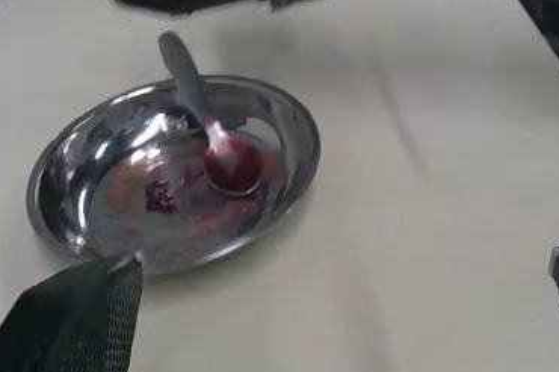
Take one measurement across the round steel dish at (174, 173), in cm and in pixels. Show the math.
Actual span ≈ 13.7 cm
Edge pixels: (35, 229), (311, 119)
Apparent span = √((311 - 35)² + (229 - 119)²) = 297 px
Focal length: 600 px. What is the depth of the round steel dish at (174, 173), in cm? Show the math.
Distance = focal length × actual span / apparent span = 600 × 13.7 / 297 = 27.7 cm
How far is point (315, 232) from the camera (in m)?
0.27
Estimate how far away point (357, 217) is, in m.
0.28
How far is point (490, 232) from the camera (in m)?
0.26
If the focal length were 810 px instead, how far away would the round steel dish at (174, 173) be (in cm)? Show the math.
Distance = focal length × actual span / apparent span = 810 × 13.7 / 297 = 37.4 cm
